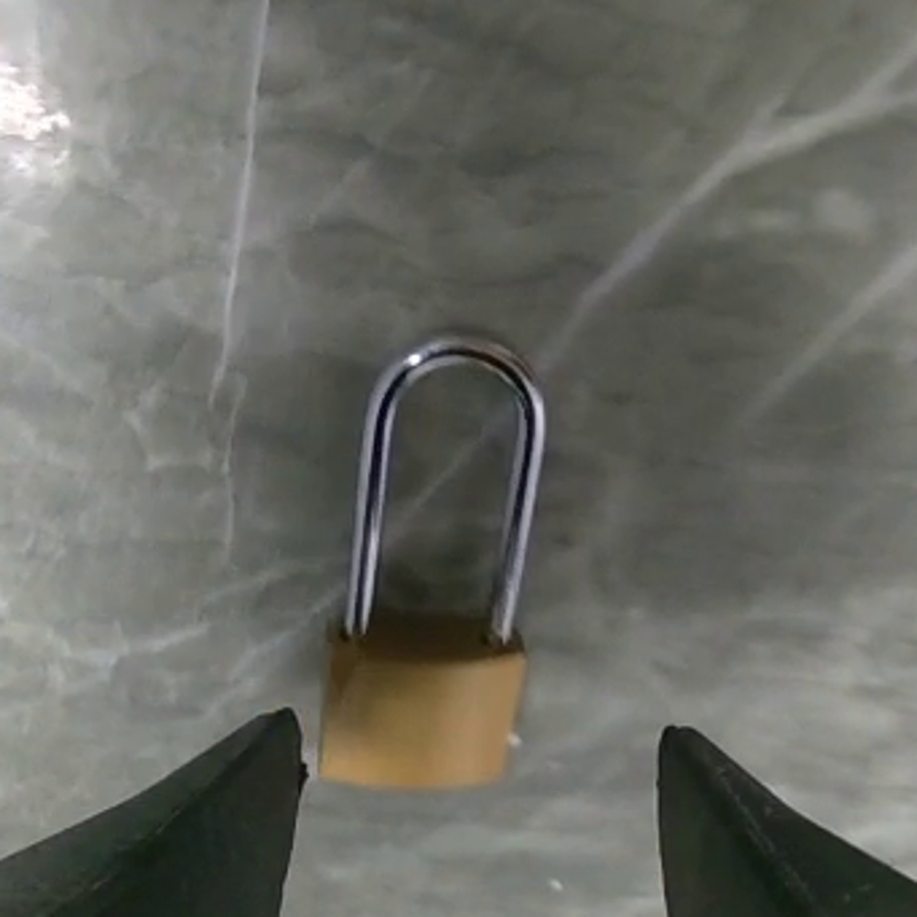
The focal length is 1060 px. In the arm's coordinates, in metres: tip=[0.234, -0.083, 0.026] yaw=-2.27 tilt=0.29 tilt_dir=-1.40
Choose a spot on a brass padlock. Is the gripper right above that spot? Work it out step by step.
Brass padlock: at (420, 708)
Going straight down, the gripper lands at: (468, 698)
Error right in the picture ≈ -0.007 m
Error up in the picture ≈ -0.001 m
Picture right, in the arm's axes = (cos(yaw), sin(yaw)) = (cos(-2.27), sin(-2.27)) = (-0.644, -0.765)
Picture up, in the arm's axes = (-sin(yaw), cos(yaw)) = (0.765, -0.644)
Move = error right × picture right + error up × picture up = -0.007 × (-0.644, -0.765) + (-0.001) × (0.765, -0.644) = (0.004, 0.006) m
New position = tip + move = (0.234, -0.083) + (0.004, 0.006) = (0.238, -0.077) m
Length of the move = √(0.004² + 0.006²) = 0.007 m
Lined up (within 0.02 m)? 0.007 < 0.02, so yes
